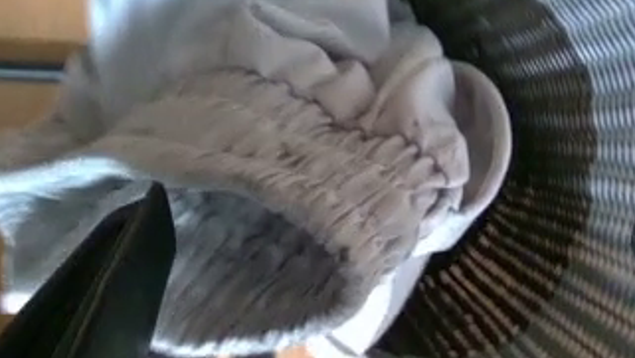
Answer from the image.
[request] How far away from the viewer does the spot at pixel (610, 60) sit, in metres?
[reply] 0.502 metres
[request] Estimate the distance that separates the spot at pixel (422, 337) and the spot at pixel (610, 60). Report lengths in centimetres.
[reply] 32.1 centimetres
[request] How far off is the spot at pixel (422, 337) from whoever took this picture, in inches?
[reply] 25.5 inches
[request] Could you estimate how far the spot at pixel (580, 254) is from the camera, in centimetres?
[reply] 56.3 centimetres
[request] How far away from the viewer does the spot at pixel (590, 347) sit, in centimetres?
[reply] 51.1 centimetres
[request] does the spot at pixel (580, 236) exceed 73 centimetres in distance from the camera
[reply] No
